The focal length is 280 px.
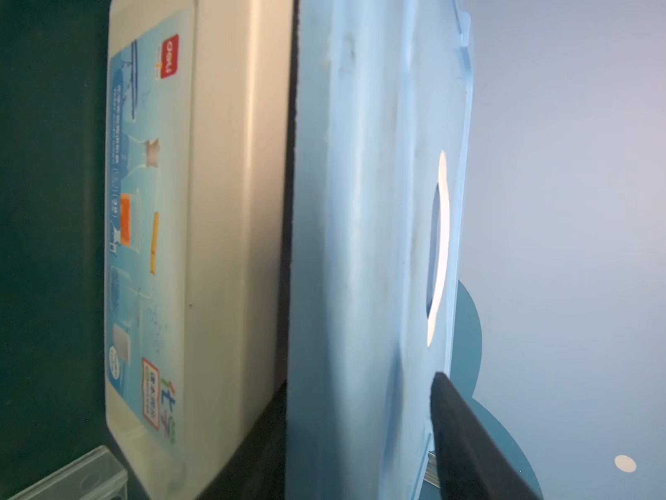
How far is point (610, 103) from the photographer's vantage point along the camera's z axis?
12.33 inches

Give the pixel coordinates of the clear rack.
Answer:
[75, 481]

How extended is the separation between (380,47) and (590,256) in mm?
466

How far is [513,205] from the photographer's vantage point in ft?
1.329

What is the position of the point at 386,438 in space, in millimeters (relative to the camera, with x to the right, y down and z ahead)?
(17, 54, 88)

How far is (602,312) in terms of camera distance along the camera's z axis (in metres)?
0.366

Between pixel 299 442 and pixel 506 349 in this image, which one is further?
pixel 506 349

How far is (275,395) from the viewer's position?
0.087 metres

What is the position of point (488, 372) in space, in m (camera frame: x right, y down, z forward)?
(0.277, 0.202, 0.486)

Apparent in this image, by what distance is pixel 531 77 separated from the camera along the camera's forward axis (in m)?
0.352

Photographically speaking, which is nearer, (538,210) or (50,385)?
(50,385)

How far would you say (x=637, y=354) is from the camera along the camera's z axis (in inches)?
13.90

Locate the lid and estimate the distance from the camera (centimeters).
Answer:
(348, 216), 6.3 centimeters

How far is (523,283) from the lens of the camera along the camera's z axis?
420 millimetres

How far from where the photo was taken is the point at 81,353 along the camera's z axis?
0.647ft

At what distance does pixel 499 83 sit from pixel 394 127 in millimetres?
430

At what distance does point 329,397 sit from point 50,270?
0.197 meters

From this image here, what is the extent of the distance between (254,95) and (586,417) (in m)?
0.595

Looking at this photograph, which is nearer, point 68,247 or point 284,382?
point 284,382
